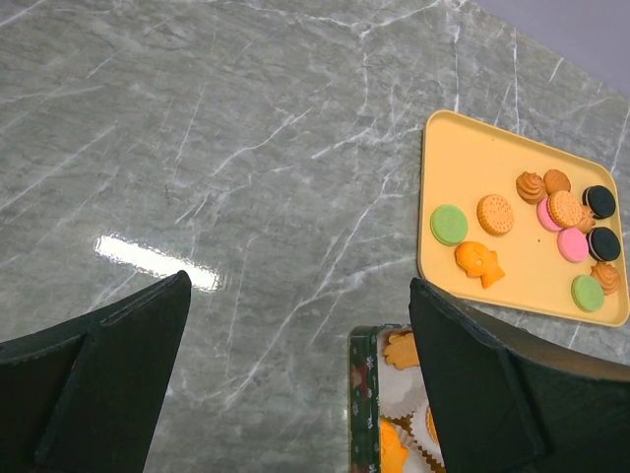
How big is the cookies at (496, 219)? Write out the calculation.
Real size ~ 4.8 cm
Opposite edges: (489, 195), (502, 235)
Apparent size = sqrt((502 - 489)**2 + (235 - 195)**2) = 42 px
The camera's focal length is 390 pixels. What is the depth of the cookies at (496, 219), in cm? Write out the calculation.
Depth = focal length * real size / apparent size = 390 * 4.8 / 42 = 44.6 cm
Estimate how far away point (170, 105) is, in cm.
36.2
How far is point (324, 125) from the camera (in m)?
0.412
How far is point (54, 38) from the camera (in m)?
0.341
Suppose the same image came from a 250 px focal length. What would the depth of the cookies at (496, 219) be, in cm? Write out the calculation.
Depth = focal length * real size / apparent size = 250 * 4.8 / 42 = 28.6 cm
